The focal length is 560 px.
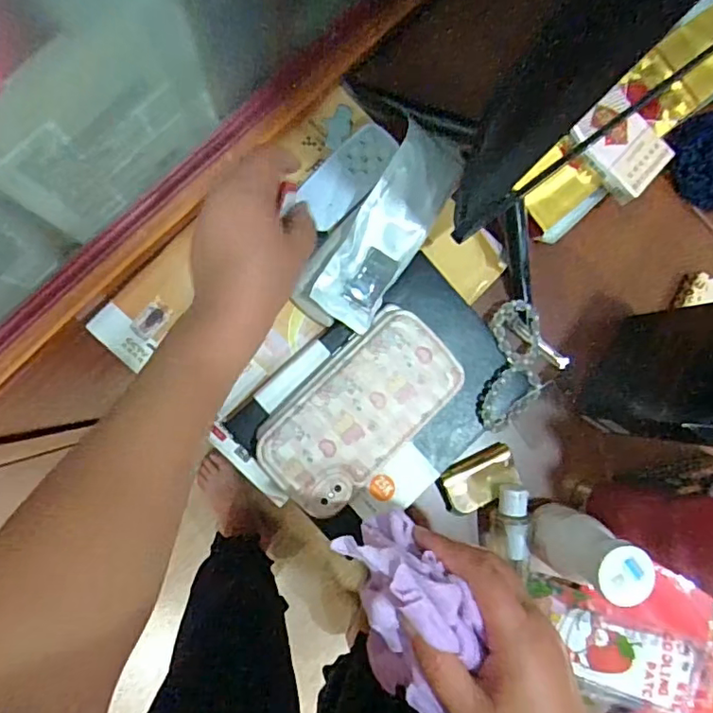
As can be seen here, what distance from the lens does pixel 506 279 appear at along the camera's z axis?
1.549 feet

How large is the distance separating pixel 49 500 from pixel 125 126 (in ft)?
0.69

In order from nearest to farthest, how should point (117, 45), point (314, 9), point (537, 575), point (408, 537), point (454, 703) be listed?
point (117, 45)
point (454, 703)
point (408, 537)
point (314, 9)
point (537, 575)

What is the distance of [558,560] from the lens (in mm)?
416

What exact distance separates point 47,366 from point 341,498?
24.5cm

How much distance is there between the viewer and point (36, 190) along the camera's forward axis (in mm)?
312

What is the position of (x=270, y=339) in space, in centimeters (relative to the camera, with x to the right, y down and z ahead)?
(-6.9, -1.3, 45.5)

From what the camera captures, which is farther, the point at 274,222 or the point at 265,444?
the point at 265,444

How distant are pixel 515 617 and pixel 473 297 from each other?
25.4cm

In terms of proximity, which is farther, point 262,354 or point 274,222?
point 262,354

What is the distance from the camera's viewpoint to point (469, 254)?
471mm

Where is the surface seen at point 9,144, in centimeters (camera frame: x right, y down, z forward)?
(-16.3, -10.0, 26.5)

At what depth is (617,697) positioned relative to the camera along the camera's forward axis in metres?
0.45

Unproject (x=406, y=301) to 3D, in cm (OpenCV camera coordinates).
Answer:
(4.0, -4.5, 45.8)

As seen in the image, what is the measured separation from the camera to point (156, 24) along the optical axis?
0.941 ft

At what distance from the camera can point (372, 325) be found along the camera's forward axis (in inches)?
17.17

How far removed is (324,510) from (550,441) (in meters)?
0.20

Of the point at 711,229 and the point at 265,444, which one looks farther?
the point at 711,229

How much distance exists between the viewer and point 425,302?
459mm

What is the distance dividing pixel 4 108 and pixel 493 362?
14.14 inches

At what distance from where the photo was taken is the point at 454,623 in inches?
12.60

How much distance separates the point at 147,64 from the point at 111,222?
13.1cm

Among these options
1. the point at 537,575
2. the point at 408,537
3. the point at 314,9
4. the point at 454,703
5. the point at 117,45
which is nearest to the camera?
the point at 117,45
